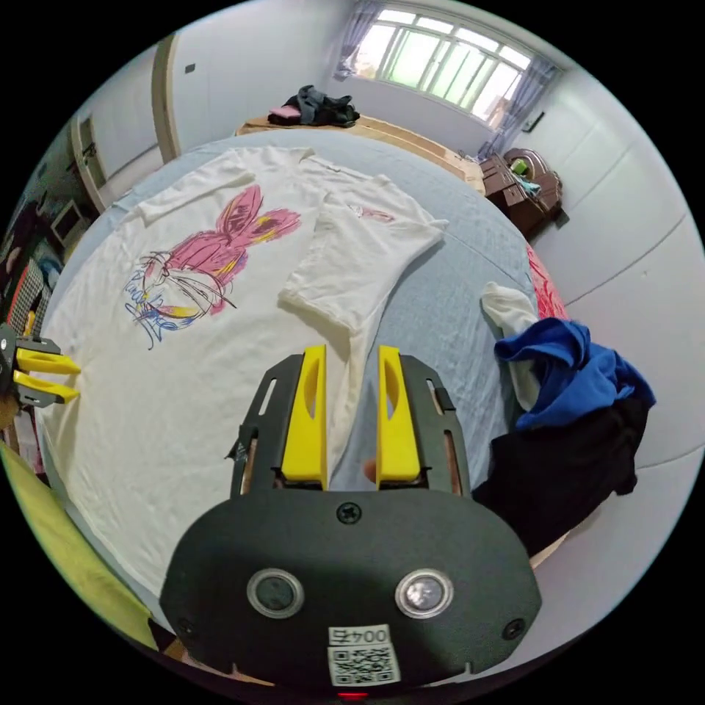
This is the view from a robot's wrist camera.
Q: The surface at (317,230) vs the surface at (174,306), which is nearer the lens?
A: the surface at (174,306)
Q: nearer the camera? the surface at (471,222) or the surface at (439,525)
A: the surface at (439,525)
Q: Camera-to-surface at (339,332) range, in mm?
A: 226mm
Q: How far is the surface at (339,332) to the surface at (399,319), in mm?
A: 80mm
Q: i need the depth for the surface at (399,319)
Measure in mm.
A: 252mm
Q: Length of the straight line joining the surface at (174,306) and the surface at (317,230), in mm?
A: 224mm
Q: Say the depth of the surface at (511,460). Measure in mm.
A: 193mm
